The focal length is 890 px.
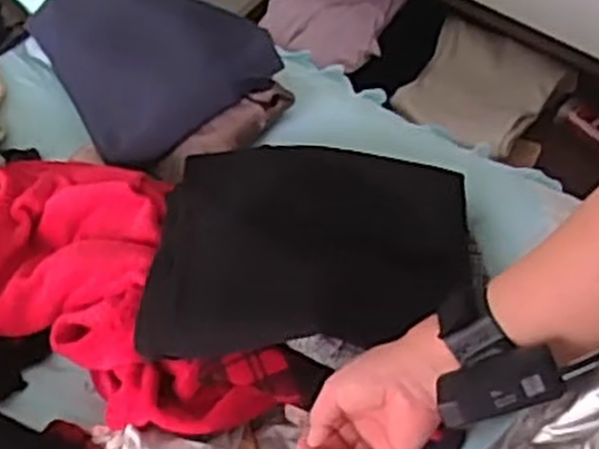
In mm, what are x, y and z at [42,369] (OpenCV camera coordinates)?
(-258, 146, 876)

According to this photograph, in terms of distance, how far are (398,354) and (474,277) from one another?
339mm

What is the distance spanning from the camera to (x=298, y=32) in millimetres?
1688

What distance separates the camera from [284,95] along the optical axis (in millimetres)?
1026

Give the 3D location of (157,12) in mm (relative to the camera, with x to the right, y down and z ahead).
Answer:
(-172, -256, 1078)

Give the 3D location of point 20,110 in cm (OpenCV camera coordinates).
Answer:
(-36.5, -14.9, 114.9)

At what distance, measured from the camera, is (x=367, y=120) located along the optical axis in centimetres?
108.7

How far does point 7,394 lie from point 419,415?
458 millimetres

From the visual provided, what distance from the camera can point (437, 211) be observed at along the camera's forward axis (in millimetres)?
926

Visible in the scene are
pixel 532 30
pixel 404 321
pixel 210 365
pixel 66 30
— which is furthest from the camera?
pixel 532 30

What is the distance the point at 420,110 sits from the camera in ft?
5.820

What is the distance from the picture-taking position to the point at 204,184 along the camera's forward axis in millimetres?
849

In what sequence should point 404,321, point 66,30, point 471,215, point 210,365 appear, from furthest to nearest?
1. point 66,30
2. point 471,215
3. point 404,321
4. point 210,365

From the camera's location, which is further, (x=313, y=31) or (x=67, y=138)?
(x=313, y=31)

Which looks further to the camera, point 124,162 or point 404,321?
point 124,162

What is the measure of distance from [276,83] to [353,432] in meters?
0.495

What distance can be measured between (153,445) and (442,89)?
3.894 feet

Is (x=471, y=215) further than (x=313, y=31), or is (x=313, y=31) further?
(x=313, y=31)

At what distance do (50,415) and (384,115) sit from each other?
0.539 metres

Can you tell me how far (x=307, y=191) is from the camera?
2.919ft

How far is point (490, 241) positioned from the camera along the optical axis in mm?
965

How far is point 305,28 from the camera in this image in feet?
5.560

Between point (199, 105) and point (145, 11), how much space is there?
158 mm
